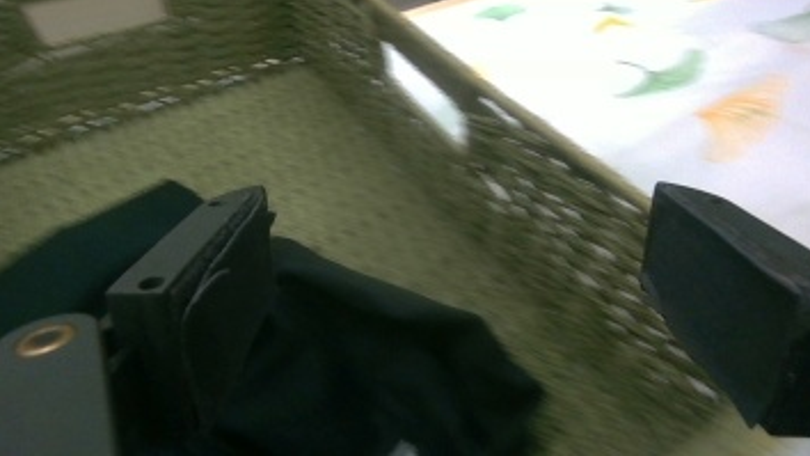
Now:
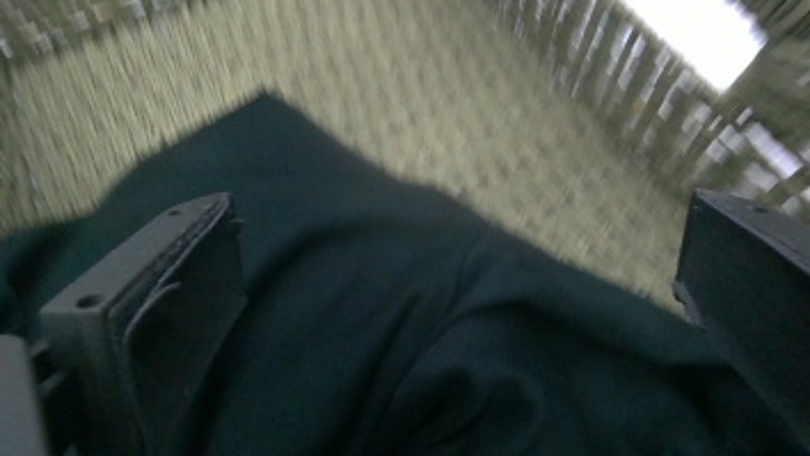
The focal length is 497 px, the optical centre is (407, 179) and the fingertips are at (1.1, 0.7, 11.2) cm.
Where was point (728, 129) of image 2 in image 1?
[474, 179]
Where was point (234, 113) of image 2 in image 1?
[145, 195]
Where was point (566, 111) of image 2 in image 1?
[403, 188]
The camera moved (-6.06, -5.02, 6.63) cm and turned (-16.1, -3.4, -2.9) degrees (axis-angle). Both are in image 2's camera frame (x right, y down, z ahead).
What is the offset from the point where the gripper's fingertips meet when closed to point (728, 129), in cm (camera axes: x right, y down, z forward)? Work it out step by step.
Same point in image 1: (474, 179)
Lens distortion: small
Corrected for the turn = (474, 179) rotated by (16.1, 3.4, 2.9) degrees = (511, 39)
Shift in x = 511 − 728 = -217 px
Pixels from centre = 511 − 407 = 104 px
Depth = (focal length × move right − pixels from centre × move ahead) / shift = (497 × (-6.06) − 104 × 6.63) / (-217) = (-3011.82 − 689.52) / (-217) = -3701.34 / (-217) = 17.1 cm
Right of the camera ≈ 11.2 cm
Down from the camera ≈ -1.8 cm
Offset = (right, down, depth) − fingertips = (11.2, -1.8, 17.1) − (1.1, 0.7, 11.2) = (10.1, -2.5, 5.9) cm
Between the fingers? no
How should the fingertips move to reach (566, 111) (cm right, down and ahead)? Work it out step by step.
Same point in image 1: (403, 188)
Lens distortion: small
Corrected for the turn = (403, 188) rotated by (16.1, 3.4, 2.9) degrees = (436, 46)
Shift in x = 436 − 566 = -130 px
Pixels from centre = 436 − 407 = 29 px
Depth = (focal length × move right − pixels from centre × move ahead) / shift = (497 × (-6.06) − 29 × 6.63) / (-130) = (-3011.82 − 192.27) / (-130) = -3204.09 / (-130) = 24.6 cm
Right of the camera = (x − centre x) × depth / focal length = (566 − 407) × 24.6 / 497 = 7.9 cm
Down from the camera = (y − centre y) × depth / focal length = (111 − 179) × 24.6 / 497 = -3.4 cm
Offset = (right, down, depth) − fingertips = (7.9, -3.4, 24.6) − (1.1, 0.7, 11.2) = (6.8, -4.1, 13.4) cm
Between the fingers? no
